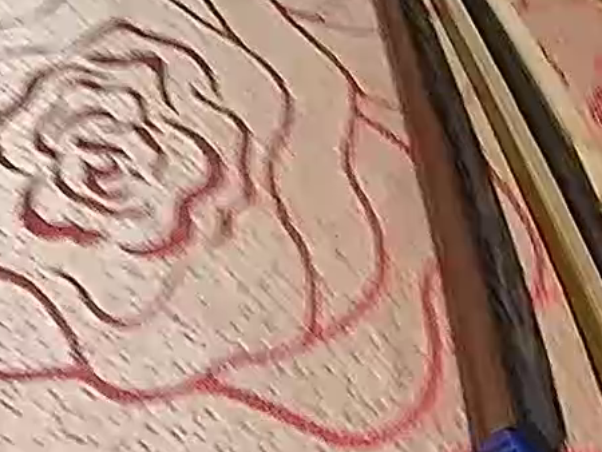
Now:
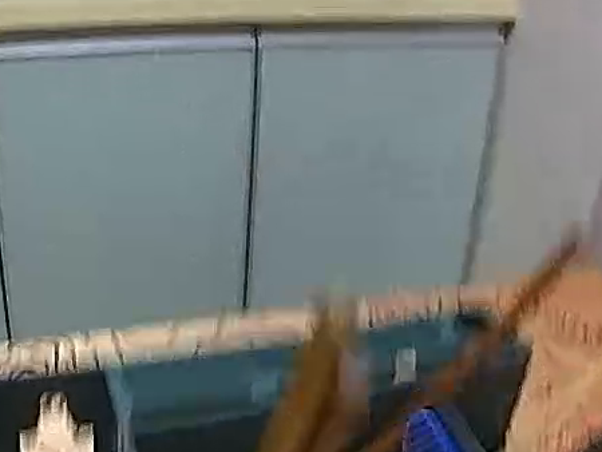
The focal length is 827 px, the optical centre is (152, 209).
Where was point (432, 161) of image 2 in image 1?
out of view
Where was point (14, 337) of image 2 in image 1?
out of view
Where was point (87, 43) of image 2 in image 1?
out of view
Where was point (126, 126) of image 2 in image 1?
out of view
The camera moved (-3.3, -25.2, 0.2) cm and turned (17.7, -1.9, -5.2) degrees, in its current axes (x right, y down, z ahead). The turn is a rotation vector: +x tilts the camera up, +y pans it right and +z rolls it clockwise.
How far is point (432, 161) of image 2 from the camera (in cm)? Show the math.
Same point in image 1: out of view, so can't triangulate
Depth ≈ 120.0 cm
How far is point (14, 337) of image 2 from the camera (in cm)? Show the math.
Same point in image 1: out of view, so can't triangulate
Depth ≈ 125.8 cm
